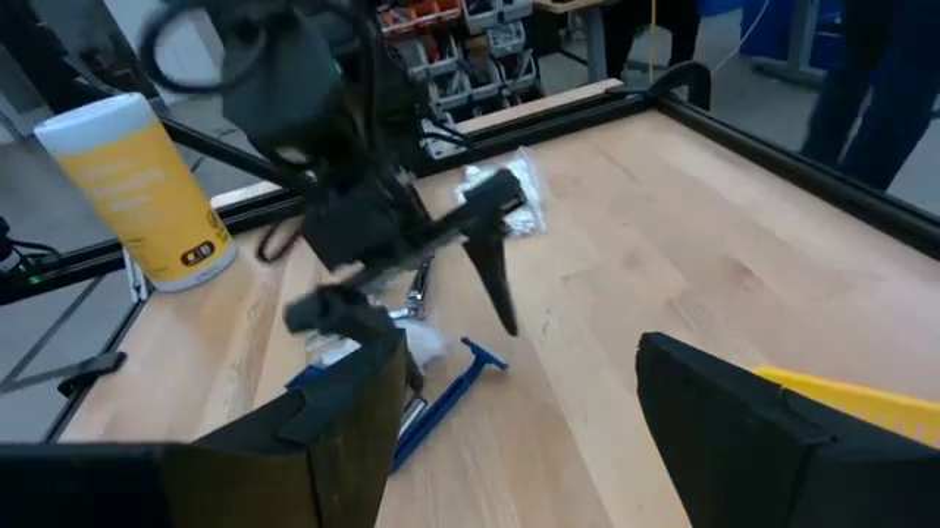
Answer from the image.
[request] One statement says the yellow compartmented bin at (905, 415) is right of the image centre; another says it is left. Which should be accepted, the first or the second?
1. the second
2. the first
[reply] 2
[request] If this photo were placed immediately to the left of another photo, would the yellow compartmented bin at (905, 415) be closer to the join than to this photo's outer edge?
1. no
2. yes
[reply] 2
